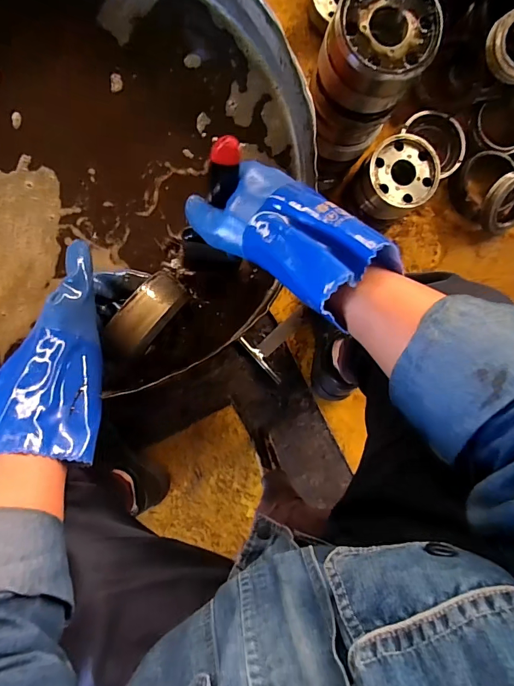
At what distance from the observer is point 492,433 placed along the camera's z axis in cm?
24.5

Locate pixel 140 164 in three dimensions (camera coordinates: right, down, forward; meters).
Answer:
(-0.137, -0.211, 0.474)

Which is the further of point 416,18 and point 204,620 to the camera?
point 416,18

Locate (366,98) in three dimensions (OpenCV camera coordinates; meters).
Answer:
(0.141, -0.316, 0.517)

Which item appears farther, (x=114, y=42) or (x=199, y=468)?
(x=199, y=468)

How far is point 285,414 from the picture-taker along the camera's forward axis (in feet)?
2.554

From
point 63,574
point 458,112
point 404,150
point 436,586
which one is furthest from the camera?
point 458,112

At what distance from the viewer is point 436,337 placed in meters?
0.263

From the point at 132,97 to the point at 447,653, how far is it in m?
0.565

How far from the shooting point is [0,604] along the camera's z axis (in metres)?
0.260

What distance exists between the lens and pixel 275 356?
0.764m

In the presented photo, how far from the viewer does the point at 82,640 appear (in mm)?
334

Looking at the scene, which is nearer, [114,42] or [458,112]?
[114,42]

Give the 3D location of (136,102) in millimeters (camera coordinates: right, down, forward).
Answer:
(-142, -282, 471)

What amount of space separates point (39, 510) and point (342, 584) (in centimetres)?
23.8

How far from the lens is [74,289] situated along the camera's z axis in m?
0.374

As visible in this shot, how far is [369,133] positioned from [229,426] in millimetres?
547

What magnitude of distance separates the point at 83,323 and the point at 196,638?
27.1cm

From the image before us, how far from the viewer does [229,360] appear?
2.492 feet

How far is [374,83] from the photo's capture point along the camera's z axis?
0.494 metres

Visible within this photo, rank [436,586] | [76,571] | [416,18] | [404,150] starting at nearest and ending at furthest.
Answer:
[436,586] → [76,571] → [416,18] → [404,150]

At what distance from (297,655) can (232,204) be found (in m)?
0.314

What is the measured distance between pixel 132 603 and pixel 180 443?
39.9cm
